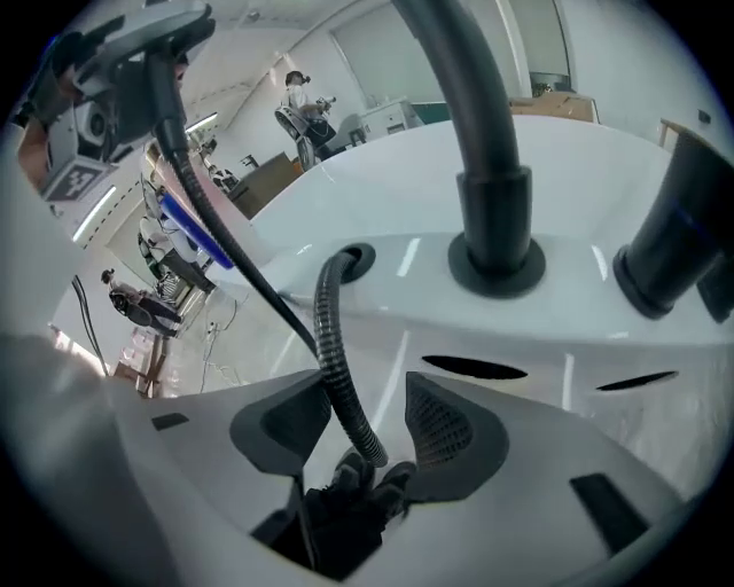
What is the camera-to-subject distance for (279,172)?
3.729ft

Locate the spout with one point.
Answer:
(497,217)

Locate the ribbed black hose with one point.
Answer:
[336,344]

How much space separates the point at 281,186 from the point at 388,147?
1.035 metres

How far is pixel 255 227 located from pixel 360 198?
0.477 metres

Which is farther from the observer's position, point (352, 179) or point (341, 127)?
point (341, 127)

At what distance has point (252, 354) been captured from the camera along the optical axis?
993 millimetres

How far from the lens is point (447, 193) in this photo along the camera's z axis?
56.8cm

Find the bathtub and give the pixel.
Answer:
[596, 310]

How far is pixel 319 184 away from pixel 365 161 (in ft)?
0.765

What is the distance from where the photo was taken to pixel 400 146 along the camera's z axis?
53.8 cm

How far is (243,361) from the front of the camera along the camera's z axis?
3.232 ft

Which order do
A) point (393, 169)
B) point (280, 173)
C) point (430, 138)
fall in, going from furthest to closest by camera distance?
point (280, 173)
point (393, 169)
point (430, 138)

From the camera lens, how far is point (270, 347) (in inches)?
38.33

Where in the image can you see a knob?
(678,229)

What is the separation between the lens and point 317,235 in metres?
0.713

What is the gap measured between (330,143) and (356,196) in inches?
47.05

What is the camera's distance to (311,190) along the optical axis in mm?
690

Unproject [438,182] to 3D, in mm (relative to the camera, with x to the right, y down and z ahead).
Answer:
(249, -392, 560)

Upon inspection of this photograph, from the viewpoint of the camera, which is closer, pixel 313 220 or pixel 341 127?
pixel 313 220

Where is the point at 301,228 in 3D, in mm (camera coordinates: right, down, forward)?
(-282, -246, 658)
